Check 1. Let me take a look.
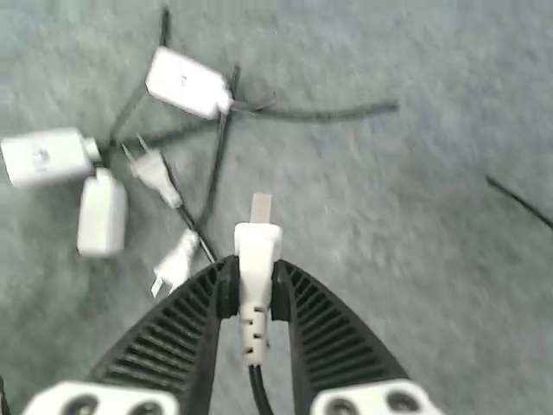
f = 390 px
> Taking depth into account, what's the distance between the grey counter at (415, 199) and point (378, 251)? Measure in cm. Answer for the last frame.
4.8 cm
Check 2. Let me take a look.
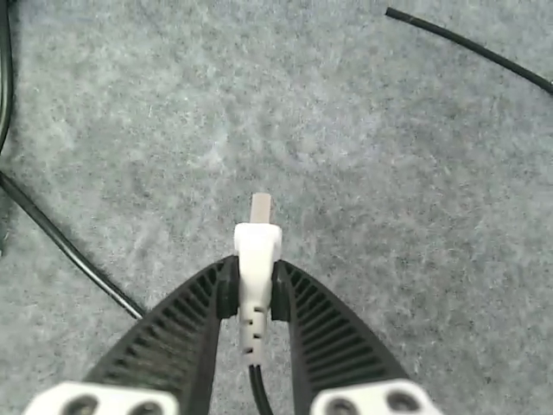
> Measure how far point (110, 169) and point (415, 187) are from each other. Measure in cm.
15.8 cm
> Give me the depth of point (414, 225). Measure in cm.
20.8 cm
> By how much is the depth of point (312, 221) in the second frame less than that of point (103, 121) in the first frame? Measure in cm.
8.1 cm
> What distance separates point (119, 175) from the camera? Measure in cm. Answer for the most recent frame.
19.3 cm
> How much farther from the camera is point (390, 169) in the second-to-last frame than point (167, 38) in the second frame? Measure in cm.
8.9 cm
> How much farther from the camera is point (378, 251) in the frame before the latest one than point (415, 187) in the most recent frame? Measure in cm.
8.1 cm
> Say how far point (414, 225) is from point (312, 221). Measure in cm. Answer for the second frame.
5.5 cm
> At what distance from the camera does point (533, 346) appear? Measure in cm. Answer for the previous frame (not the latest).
29.9 cm
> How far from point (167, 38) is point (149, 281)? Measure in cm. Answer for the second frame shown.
12.5 cm
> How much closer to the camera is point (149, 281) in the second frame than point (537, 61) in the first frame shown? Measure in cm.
11.2 cm
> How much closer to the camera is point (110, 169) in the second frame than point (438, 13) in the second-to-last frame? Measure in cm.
10.5 cm
